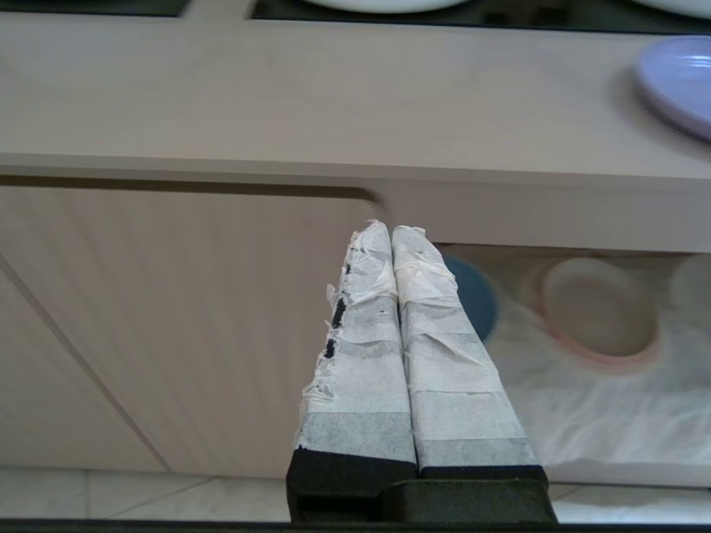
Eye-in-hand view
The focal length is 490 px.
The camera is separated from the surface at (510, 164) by forty-two centimetres.
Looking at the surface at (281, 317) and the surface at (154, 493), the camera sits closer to the surface at (281, 317).
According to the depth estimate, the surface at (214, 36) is fifty-six centimetres from the camera.
